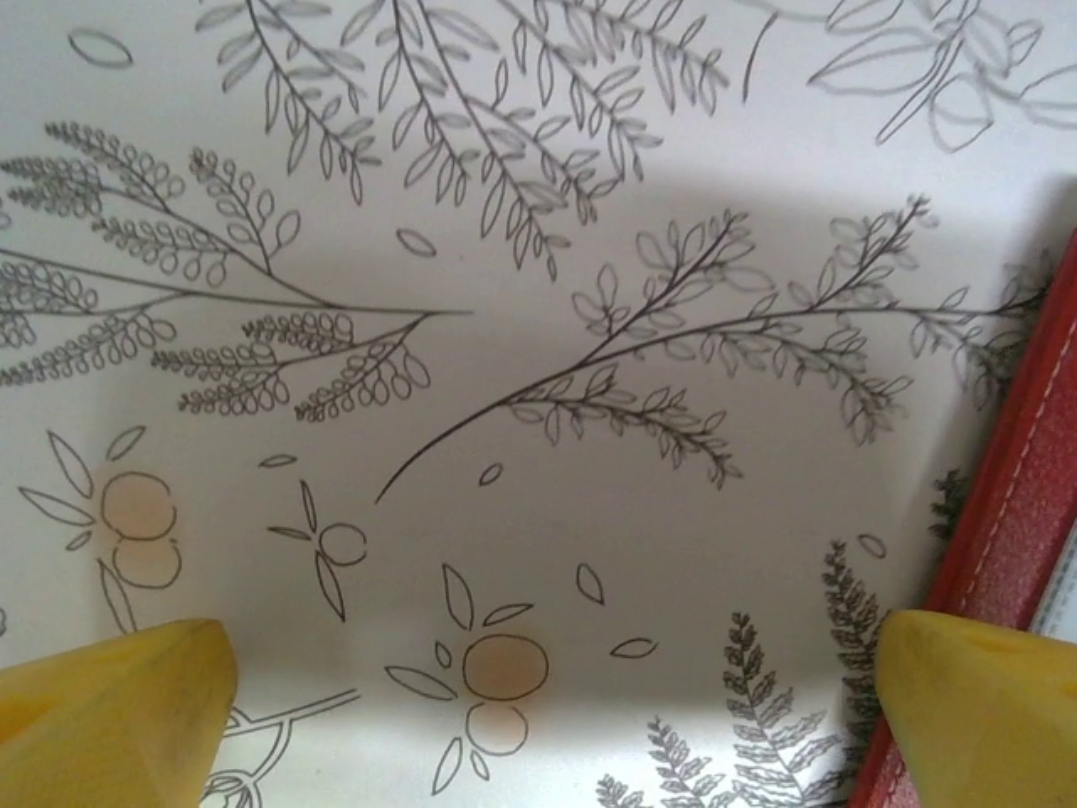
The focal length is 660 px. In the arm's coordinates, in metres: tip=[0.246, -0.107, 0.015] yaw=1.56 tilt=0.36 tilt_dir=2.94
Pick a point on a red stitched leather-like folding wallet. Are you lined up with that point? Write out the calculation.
Red stitched leather-like folding wallet: at (1018, 514)
Where the gripper would land: (554, 632)
Error right in the picture ≈ 0.066 m
Error up in the picture ≈ 0.018 m
Picture right, in the arm's axes = (cos(yaw), sin(yaw)) = (cos(1.56), sin(1.56)) = (0.011, 1.000)
Picture up, in the arm's axes = (-sin(yaw), cos(yaw)) = (-1.000, 0.011)
Move = error right × picture right + error up × picture up = 0.066 × (0.011, 1.000) + 0.018 × (-1.000, 0.011) = (-0.017, 0.066) m
Goal = tip + move = (0.246, -0.107) + (-0.017, 0.066) = (0.229, -0.041) m
Length of the move = √((-0.017)² + 0.066²) = 0.068 m
Lined up (within 0.02 m)? 0.068 ≥ 0.02, so no
